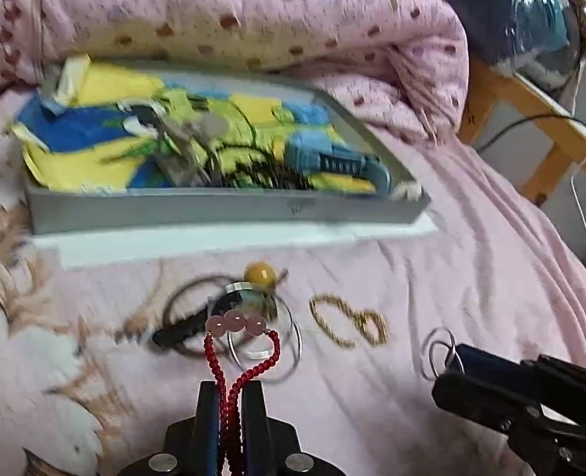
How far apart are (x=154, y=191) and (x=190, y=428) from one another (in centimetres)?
15.3

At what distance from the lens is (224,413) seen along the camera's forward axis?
0.345 feet

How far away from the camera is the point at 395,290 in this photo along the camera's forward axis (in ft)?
0.895

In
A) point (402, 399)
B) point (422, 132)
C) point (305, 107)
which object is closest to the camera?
point (402, 399)

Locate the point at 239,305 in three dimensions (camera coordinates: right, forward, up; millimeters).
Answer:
(-29, 194, -37)

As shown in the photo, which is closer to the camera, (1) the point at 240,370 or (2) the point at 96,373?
(2) the point at 96,373

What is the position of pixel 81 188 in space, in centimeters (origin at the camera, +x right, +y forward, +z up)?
(-14.6, 22.2, 4.0)

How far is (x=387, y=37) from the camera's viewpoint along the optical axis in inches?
17.59

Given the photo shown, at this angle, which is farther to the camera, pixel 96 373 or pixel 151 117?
pixel 151 117

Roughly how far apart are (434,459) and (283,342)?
4.67 inches

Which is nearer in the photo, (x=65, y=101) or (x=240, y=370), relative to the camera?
(x=240, y=370)

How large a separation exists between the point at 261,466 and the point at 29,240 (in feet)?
0.632

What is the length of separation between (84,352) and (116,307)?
0.105 ft

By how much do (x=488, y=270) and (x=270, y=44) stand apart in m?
0.350

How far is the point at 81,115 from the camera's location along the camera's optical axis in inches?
11.42

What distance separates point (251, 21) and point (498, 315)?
0.392 m

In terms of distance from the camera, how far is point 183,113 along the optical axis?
0.356m

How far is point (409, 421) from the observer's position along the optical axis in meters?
0.187

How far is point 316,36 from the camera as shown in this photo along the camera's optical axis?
0.393 metres

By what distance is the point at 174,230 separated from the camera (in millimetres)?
228

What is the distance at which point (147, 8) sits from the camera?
0.291 m

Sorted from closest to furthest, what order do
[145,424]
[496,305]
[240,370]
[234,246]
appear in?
[145,424]
[240,370]
[234,246]
[496,305]

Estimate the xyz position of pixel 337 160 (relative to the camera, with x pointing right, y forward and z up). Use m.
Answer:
(0.039, 0.302, 0.066)
